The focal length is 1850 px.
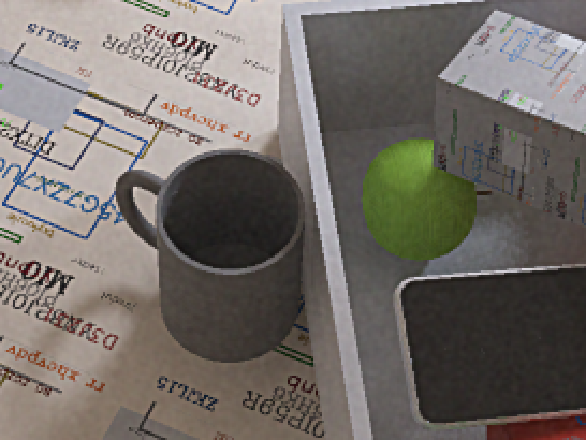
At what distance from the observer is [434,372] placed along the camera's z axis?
0.925 metres

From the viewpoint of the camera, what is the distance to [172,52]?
3.832 ft

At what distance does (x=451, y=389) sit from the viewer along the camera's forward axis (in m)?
0.925

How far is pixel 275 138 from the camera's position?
3.723 feet

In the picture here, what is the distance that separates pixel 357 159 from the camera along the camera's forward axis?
1.124 metres

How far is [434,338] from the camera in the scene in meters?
0.931

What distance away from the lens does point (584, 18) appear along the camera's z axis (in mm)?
1071

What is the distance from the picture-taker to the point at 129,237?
1.093m
